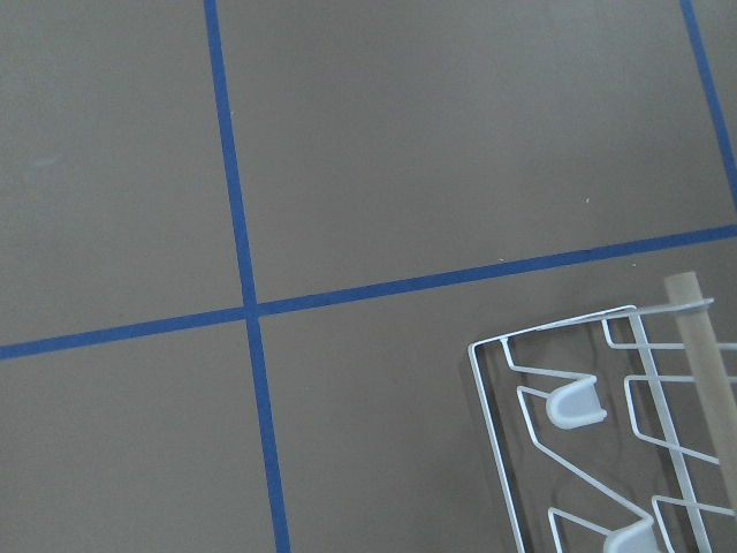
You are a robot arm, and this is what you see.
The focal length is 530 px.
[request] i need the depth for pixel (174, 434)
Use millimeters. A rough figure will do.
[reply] 396 mm
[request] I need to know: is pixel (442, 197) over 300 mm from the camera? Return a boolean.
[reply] true
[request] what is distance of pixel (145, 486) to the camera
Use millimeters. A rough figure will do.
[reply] 390 mm
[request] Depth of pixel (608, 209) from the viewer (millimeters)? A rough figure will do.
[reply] 432 mm
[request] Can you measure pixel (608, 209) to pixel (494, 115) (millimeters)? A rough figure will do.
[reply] 120 mm
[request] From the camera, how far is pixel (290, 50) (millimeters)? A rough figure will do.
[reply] 445 mm
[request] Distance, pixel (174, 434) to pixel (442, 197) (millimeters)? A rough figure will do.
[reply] 274 mm
